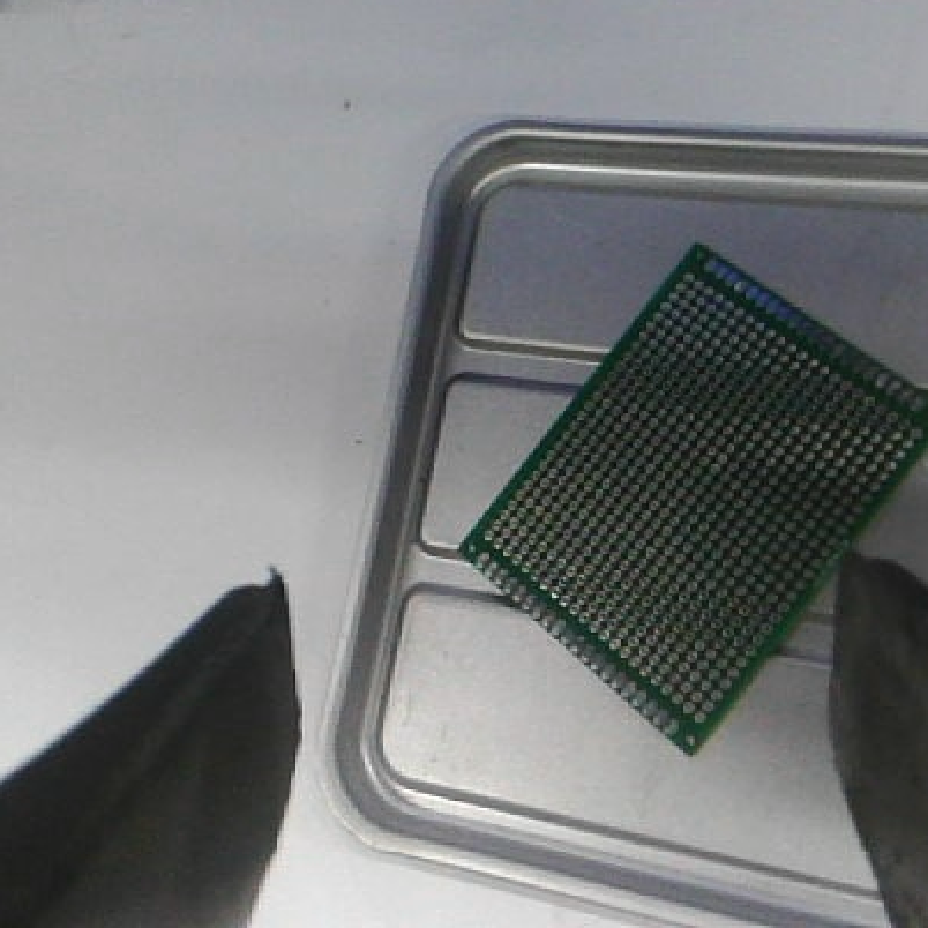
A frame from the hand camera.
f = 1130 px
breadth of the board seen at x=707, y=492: 8.1 cm
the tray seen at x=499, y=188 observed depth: 25.1 cm
